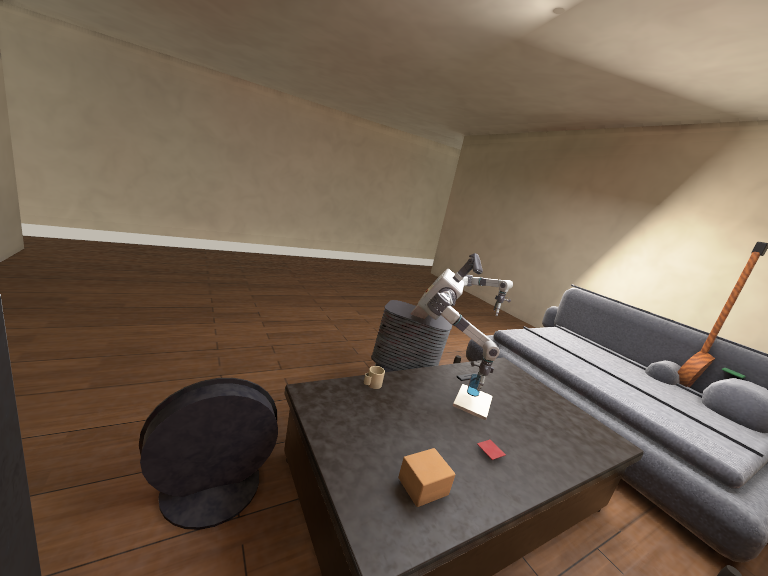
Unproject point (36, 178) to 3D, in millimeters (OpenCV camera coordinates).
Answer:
(-5153, -1624, 4858)

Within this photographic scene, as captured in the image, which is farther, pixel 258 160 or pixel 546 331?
pixel 258 160

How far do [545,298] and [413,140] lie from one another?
185.95 inches

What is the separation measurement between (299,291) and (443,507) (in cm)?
363.9

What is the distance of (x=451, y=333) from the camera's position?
13.588ft

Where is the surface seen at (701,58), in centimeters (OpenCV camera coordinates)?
(224.3, -162.1, 231.5)

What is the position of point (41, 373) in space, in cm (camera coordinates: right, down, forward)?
(-220.9, 55.1, 211.3)

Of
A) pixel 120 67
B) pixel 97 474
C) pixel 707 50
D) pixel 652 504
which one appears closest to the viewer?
pixel 97 474

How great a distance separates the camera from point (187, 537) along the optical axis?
138.6 cm

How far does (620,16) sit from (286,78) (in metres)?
4.463

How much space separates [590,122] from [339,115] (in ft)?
14.672

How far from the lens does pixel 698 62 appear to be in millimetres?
2370

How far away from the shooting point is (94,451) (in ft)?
5.490

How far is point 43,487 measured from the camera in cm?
146.2

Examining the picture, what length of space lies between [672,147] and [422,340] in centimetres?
375.3

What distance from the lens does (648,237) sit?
383.2 centimetres

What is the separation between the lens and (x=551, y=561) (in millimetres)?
1597

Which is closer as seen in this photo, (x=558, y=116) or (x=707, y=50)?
(x=707, y=50)

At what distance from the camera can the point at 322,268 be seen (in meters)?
5.869

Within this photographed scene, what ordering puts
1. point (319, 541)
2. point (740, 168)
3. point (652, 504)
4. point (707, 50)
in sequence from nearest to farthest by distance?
point (319, 541) → point (652, 504) → point (707, 50) → point (740, 168)

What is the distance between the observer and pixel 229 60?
469.7 centimetres

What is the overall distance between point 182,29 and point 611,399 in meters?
5.743

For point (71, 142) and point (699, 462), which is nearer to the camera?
point (699, 462)
